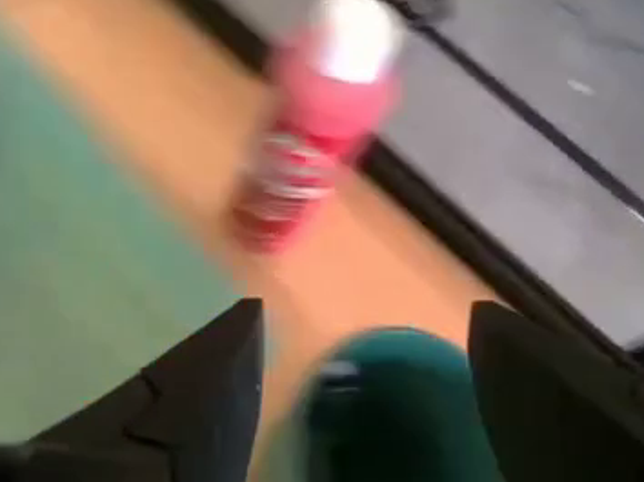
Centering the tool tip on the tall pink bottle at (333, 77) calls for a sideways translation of 0.2 inches to the left.
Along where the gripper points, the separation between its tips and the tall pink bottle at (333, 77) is 5.7 inches.
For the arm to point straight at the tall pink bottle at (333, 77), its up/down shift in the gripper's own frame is 1.1 inches up.
